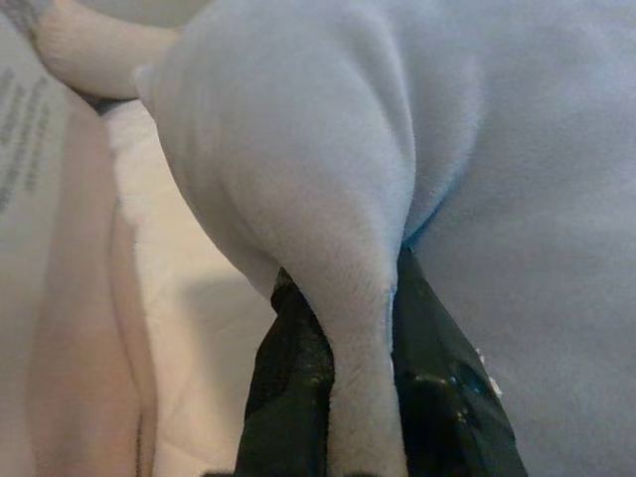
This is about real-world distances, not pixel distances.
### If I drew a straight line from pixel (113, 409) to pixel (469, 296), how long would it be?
29.6 cm

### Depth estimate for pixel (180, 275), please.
41.9 cm

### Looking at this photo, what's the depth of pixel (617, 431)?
7.1 cm

